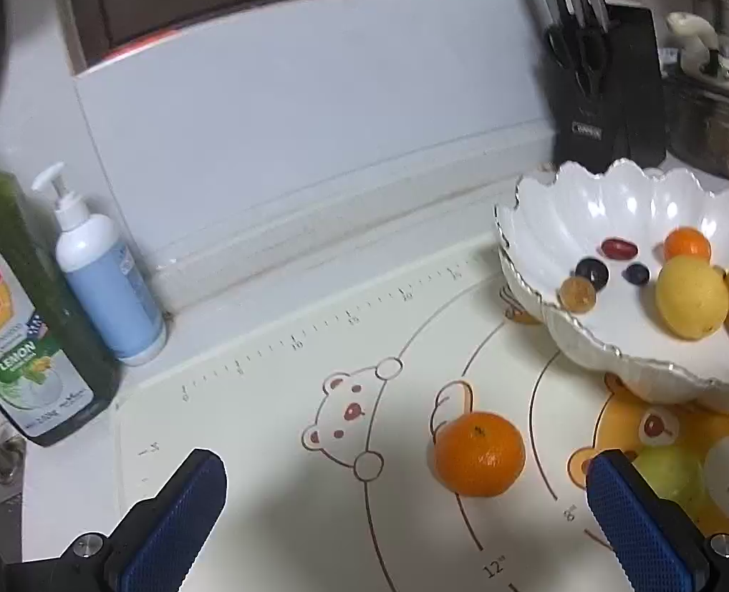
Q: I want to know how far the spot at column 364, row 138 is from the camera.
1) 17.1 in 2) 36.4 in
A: 1)
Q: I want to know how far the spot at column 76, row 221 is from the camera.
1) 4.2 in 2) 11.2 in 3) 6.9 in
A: 2)
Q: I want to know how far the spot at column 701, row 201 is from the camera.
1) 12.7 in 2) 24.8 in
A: 1)
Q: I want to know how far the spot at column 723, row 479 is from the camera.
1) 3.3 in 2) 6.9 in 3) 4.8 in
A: 2)
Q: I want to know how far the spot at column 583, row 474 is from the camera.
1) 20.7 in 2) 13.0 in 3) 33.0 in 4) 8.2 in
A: 4)
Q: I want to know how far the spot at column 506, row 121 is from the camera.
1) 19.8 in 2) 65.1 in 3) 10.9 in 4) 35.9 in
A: 1)
